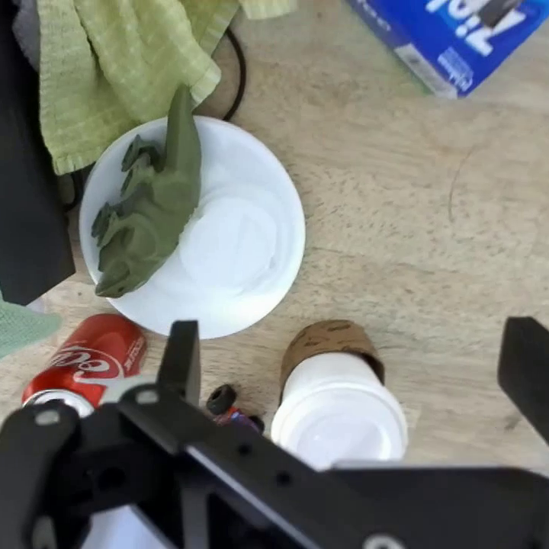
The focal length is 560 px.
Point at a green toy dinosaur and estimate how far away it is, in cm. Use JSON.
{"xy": [136, 229], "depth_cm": 39.5}
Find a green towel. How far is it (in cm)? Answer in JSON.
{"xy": [126, 48], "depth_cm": 36.5}
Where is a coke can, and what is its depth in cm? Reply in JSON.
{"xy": [96, 363], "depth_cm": 39.9}
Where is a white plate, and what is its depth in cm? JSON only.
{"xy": [221, 280], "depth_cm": 42.5}
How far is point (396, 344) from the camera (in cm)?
47.8
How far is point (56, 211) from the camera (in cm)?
40.5
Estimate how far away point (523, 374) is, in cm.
14.5
